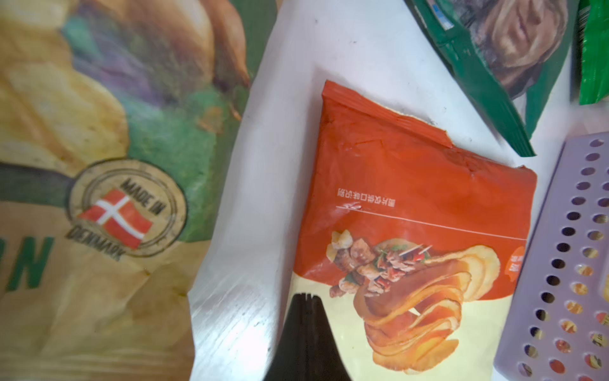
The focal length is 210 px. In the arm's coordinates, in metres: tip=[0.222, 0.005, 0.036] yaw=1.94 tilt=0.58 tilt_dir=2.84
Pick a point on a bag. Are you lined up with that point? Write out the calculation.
Bag: pixel (417, 217)
Spot straight below the gripper: (288, 283)
Offset right in the image ≈ 0.065 m
Offset up in the image ≈ 0.034 m
Image right, in the arm's axes = (cos(yaw), sin(yaw)) = (cos(1.94), sin(1.94)) = (-0.361, 0.933)
Image up, in the arm's axes = (-sin(yaw), cos(yaw)) = (-0.933, -0.361)
Move = offset right × image right + offset up × image up = 0.065 × (-0.361, 0.933) + 0.034 × (-0.933, -0.361) = (-0.055, 0.048) m
Target = tip + move = (0.222, 0.005) + (-0.055, 0.048) = (0.167, 0.053) m
Length of the move = √((-0.055)² + 0.048²) = 0.073 m
Lined up (within 0.02 m)? 0.073 ≥ 0.02, so no
